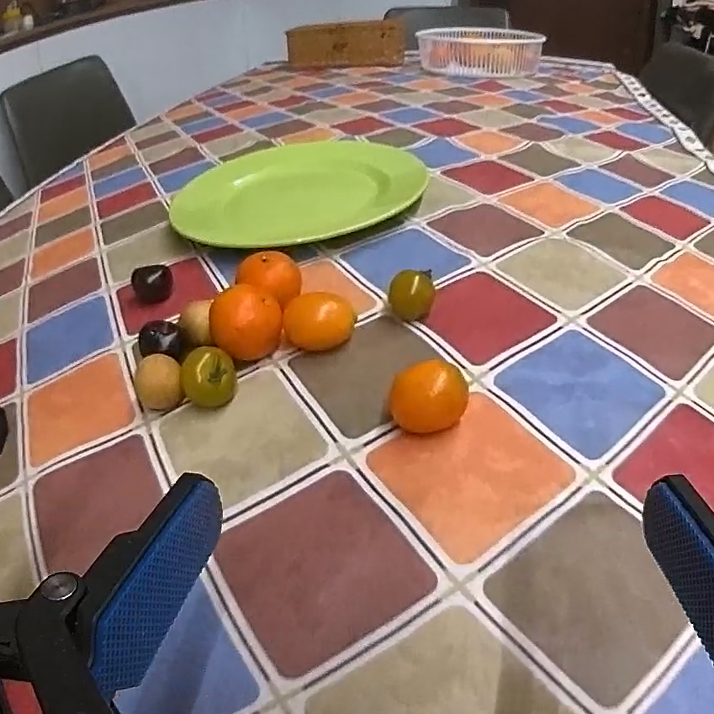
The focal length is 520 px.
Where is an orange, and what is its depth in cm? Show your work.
Position in the image: (245, 318)
Edges: (240, 360), (249, 286)
Span in pixels = √((249 - 240)² + (360 - 286)²) = 75 px
Physical span ≈ 3.8 cm
Distance = focal length × physical span / span in pixels = 520 × 3.8 / 75 = 26.3 cm
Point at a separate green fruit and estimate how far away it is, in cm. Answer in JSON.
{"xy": [207, 372], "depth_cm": 22.6}
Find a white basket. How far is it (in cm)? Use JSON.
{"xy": [455, 52], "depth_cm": 87.6}
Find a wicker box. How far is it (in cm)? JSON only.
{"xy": [351, 41], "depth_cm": 97.3}
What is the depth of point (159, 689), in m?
0.13
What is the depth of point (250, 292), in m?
0.25
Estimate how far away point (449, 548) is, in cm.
18.1
